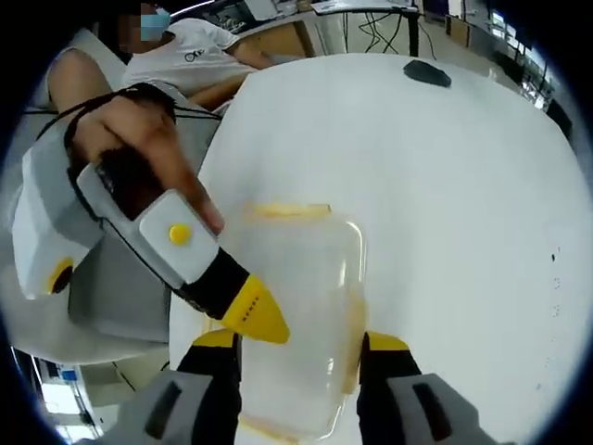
Q1. Is the container at (296,315) less than 10 centimetres away from where the picture was taken?
A1. No

Q2. How far off is the container at (296,315) from the surface at (311,292)? Spell it out.
A2. Three centimetres

Q3. Can you tell how far the surface at (310,323) is from the camera? Spell it out.
A3. Eighteen centimetres

Q4. Need depth of the surface at (434,344) from the camera. Spell it out.
A4. Fourteen centimetres

